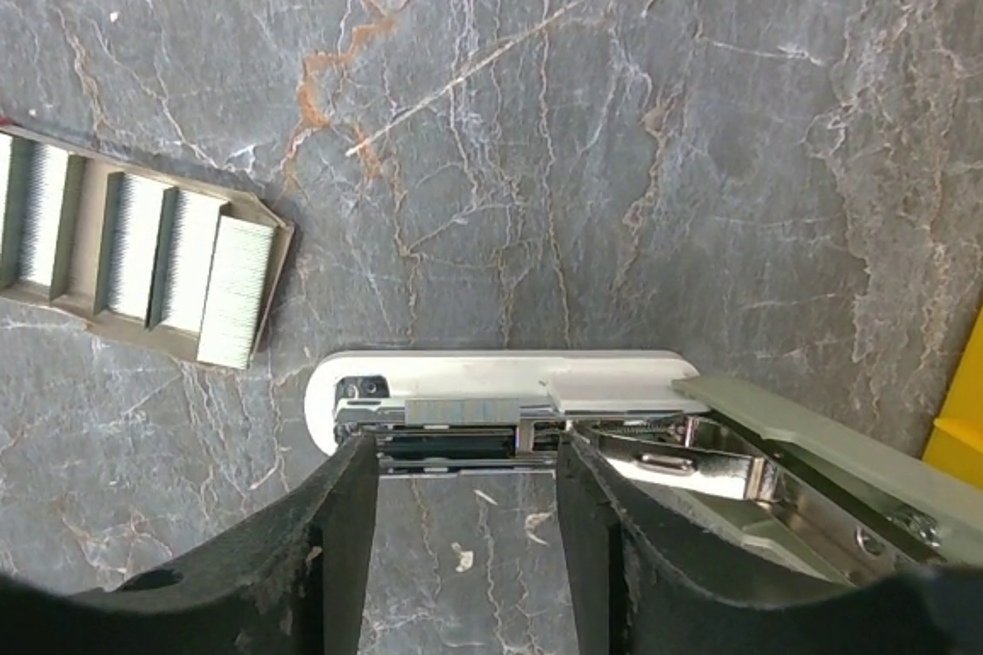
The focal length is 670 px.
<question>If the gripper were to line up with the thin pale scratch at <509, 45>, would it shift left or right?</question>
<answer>Going by the photo, right.</answer>
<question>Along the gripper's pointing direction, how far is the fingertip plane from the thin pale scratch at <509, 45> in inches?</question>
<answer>Roughly 3.0 in ahead of the tips.</answer>
